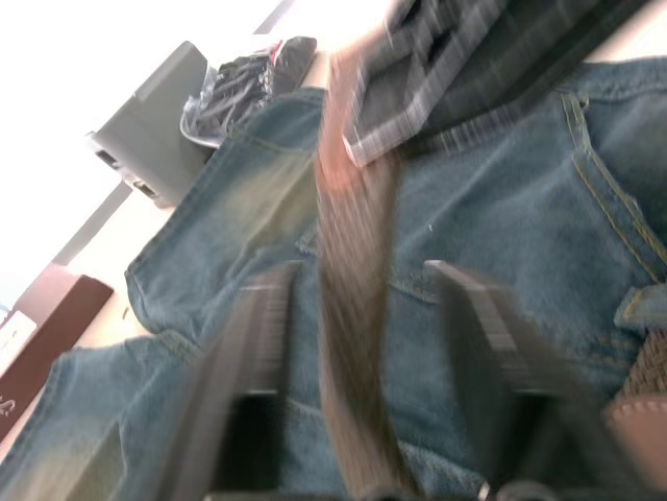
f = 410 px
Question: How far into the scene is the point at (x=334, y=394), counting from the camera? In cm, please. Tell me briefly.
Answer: The z-distance from the camera to the point at (x=334, y=394) is 9 cm.

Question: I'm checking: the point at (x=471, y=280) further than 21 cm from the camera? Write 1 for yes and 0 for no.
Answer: 0

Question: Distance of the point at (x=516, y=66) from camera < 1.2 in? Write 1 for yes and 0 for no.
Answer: 0

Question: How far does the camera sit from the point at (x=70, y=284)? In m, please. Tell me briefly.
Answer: The camera is separated from the point at (x=70, y=284) by 0.39 m.

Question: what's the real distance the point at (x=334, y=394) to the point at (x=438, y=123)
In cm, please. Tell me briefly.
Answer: Measured point to point, the point at (x=334, y=394) and the point at (x=438, y=123) are 6 cm apart.

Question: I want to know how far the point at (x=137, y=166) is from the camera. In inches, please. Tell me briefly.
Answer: Measured from the camera, the point at (x=137, y=166) is 17 in away.

